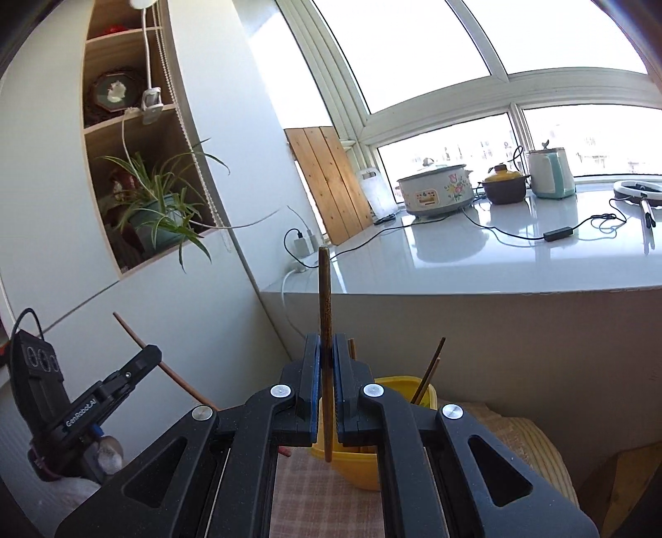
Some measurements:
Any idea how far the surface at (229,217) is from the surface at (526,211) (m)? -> Best guess: 0.786 meters.
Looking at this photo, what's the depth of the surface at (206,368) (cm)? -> Somewhere near 55.5 centimeters.
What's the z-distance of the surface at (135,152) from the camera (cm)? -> About 56.9 centimeters from the camera.
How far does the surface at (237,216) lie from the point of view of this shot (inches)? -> That's 24.7 inches.
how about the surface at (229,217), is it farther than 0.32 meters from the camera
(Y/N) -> Y
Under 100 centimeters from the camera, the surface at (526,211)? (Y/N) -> Y
